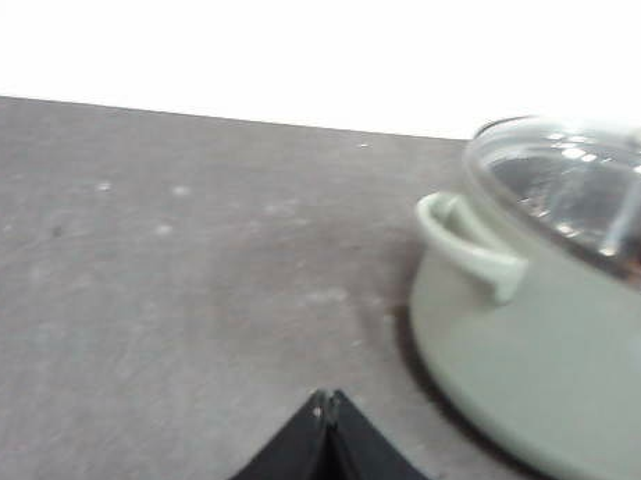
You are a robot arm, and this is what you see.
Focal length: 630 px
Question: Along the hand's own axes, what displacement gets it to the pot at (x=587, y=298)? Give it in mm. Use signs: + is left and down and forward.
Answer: -118, 35, 152

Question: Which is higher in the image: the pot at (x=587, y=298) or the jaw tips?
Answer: the pot at (x=587, y=298)

